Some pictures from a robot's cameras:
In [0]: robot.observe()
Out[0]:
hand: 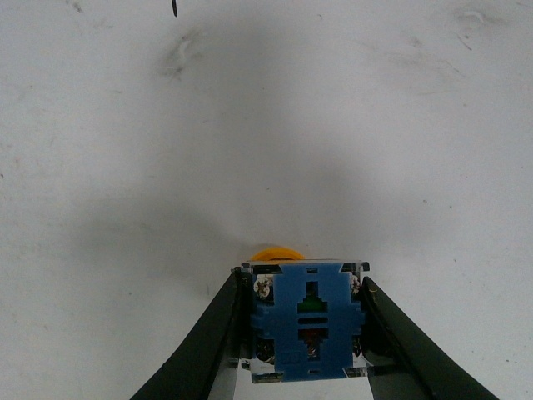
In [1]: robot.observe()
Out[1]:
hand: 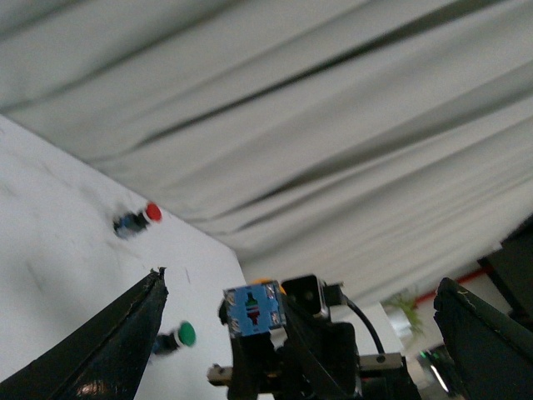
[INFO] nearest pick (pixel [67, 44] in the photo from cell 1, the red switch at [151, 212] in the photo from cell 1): pixel [67, 44] in the photo from cell 1
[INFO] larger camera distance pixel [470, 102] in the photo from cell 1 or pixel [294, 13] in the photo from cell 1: pixel [470, 102] in the photo from cell 1
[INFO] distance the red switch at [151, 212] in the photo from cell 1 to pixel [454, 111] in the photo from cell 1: 0.734 meters
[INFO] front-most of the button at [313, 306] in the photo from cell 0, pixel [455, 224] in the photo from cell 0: the button at [313, 306] in the photo from cell 0
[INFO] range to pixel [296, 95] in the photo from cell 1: 0.585 meters
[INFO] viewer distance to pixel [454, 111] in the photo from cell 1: 0.799 meters
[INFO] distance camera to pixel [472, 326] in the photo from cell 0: 0.164 meters
